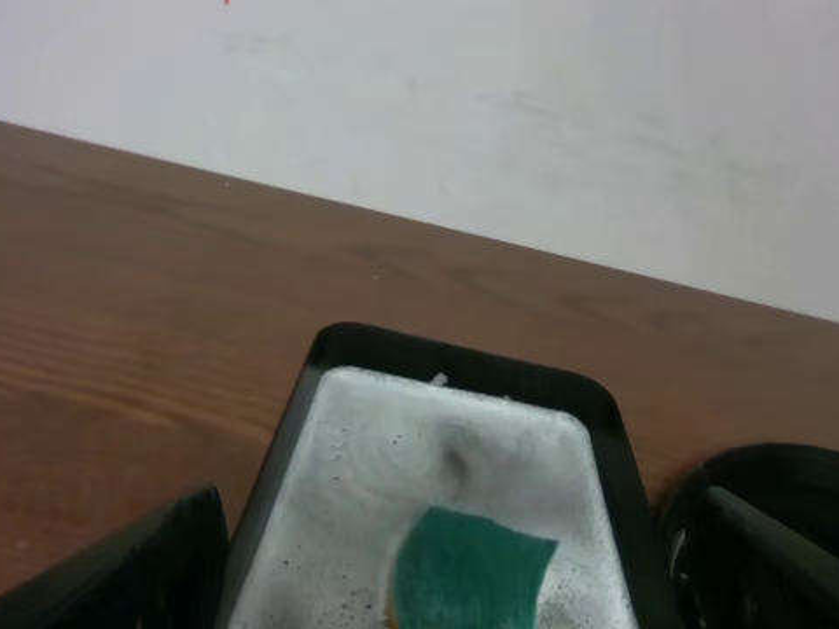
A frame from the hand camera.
Up or down, and how much, to bring the fingers in line with the green sponge near [472, 565] in the wrist camera picture (millimetres)? Return JSON. Positive means down.
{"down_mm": 125}
How far in front of the end effector tip, along its axis, is the green sponge near [472, 565] (millimetres)? Return JSON.
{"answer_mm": 95}
